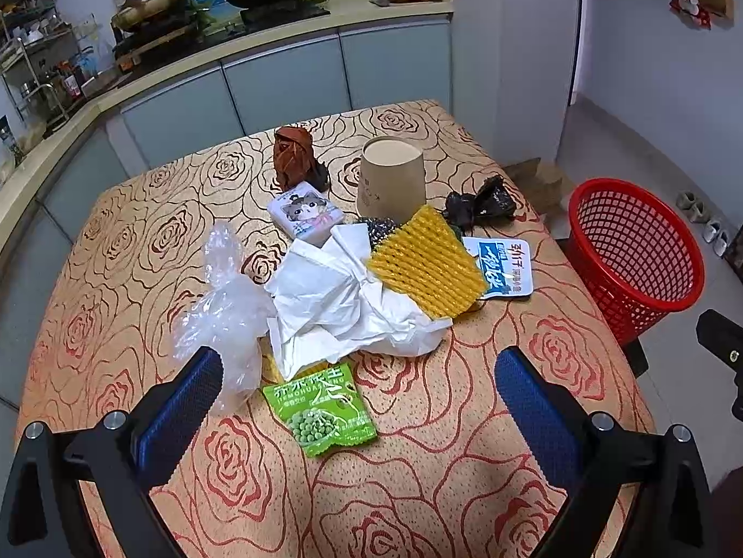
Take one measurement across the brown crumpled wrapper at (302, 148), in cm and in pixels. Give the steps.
Actual size: about 6.0 cm
Edge pixels: (302, 126), (302, 182)
Size in pixels = 182 - 126 = 56 px
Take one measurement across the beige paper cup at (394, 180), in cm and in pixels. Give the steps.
Actual size: about 5.7 cm
Edge pixels: (360, 177), (426, 183)
Size in pixels = sqrt((426 - 360)^2 + (183 - 177)^2) = 66 px
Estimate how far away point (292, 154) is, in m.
0.325
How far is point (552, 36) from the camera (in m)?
0.699
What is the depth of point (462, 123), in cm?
110.0
